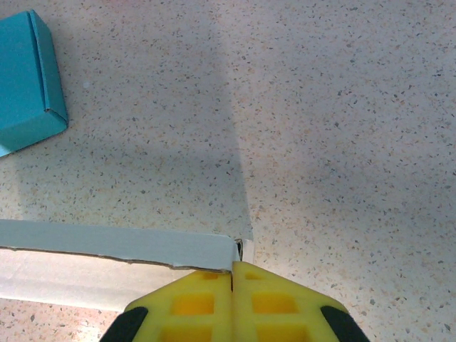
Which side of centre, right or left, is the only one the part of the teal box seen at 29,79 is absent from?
right
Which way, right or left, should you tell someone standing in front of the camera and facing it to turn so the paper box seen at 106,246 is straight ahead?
right
